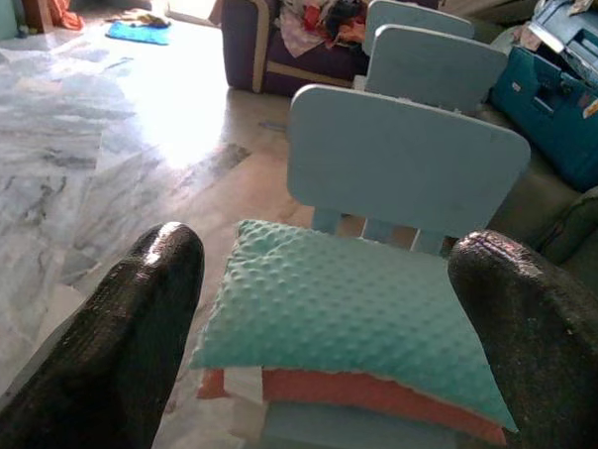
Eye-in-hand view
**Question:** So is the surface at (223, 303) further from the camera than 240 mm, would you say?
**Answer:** Yes

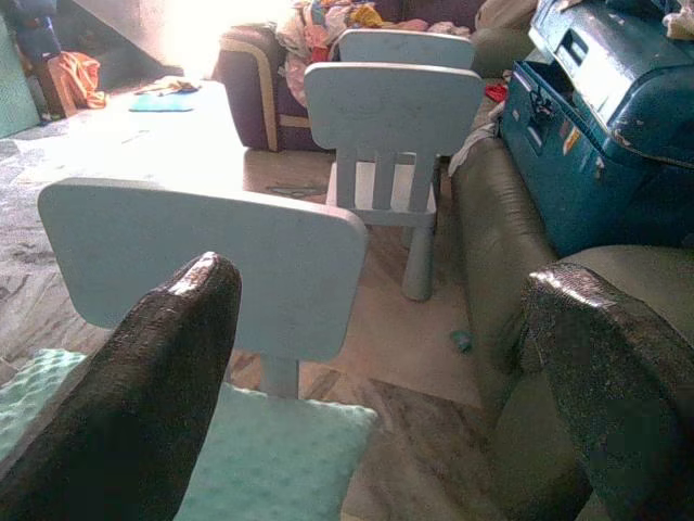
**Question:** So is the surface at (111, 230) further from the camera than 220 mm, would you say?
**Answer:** Yes

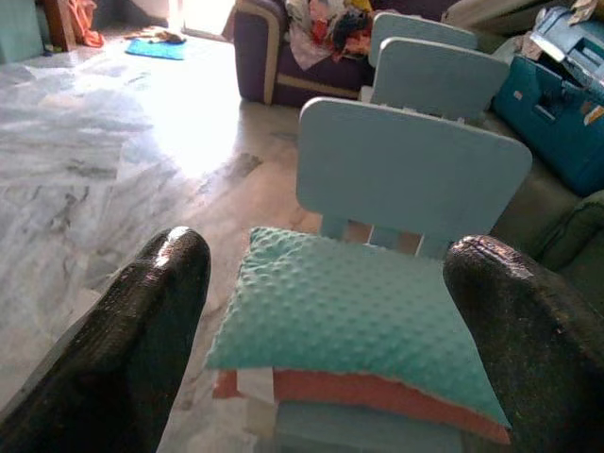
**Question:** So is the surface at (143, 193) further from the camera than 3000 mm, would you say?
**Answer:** No

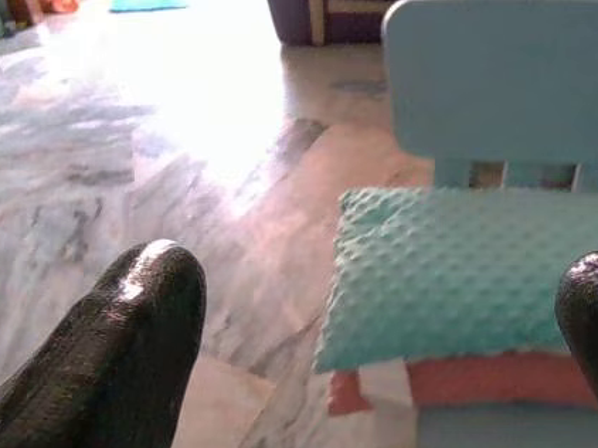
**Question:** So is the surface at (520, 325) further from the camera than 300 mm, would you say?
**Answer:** Yes

